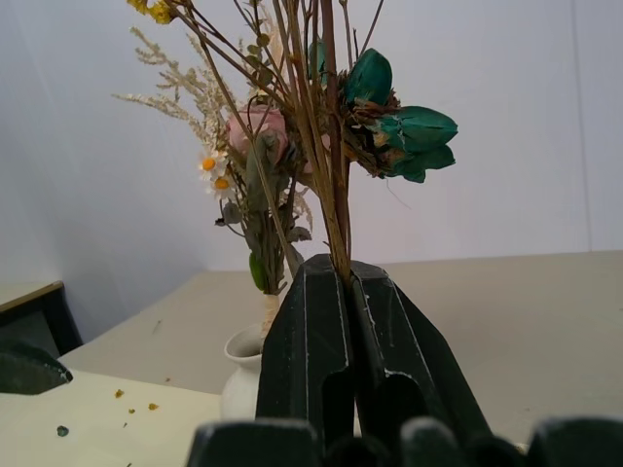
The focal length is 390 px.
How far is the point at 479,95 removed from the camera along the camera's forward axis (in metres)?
0.56

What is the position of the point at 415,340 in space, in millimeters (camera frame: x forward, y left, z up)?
(65, -18, -18)

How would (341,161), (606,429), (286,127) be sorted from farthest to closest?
(286,127)
(341,161)
(606,429)

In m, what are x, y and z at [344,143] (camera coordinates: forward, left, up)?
(0.097, -0.009, 0.023)

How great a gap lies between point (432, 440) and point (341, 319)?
2.3 centimetres

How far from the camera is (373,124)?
0.10 metres

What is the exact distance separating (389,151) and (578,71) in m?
0.56

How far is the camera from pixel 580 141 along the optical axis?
52.9 cm

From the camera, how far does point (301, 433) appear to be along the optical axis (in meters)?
0.05

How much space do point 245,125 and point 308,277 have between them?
202 millimetres

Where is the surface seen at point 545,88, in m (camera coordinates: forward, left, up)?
(0.526, -0.328, 0.201)

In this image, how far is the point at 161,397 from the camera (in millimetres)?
476

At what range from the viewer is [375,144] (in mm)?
101

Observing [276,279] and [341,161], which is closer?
[341,161]

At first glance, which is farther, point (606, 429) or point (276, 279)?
point (276, 279)

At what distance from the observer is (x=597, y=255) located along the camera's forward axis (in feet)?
1.73

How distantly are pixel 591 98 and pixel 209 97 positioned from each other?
20.10 inches

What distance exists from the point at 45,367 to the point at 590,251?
0.64 meters

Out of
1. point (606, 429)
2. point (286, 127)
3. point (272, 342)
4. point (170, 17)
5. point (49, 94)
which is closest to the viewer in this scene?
point (606, 429)

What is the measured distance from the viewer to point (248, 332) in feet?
0.96

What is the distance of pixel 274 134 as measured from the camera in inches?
10.40

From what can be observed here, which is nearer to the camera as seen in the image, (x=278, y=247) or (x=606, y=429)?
(x=606, y=429)

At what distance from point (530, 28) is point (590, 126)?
6.15 inches
